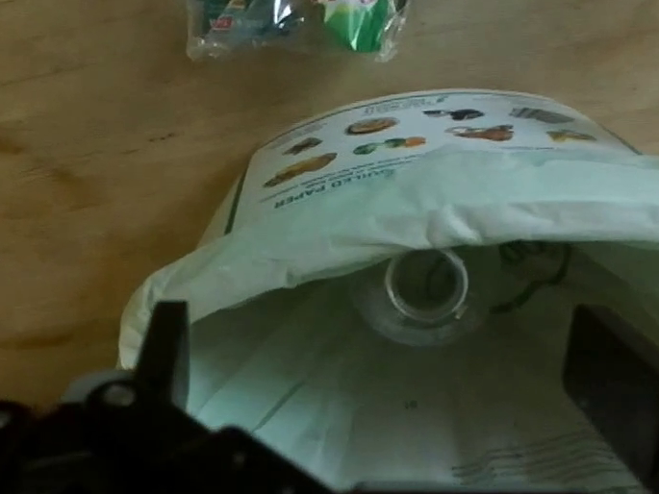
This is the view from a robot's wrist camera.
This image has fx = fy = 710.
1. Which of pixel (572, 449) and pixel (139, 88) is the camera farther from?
Pixel (139, 88), it's more distant.
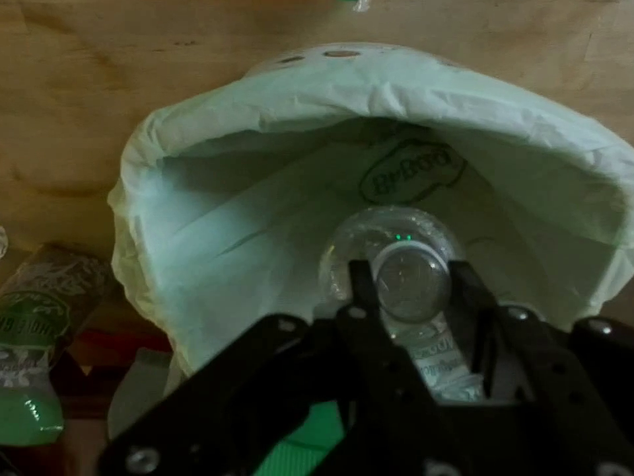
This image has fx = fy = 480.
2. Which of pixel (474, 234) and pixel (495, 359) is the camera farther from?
Pixel (474, 234), it's more distant.
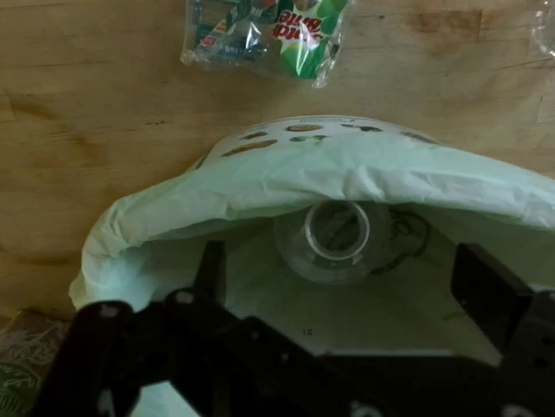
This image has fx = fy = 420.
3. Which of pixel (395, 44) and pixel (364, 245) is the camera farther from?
Pixel (395, 44), it's more distant.
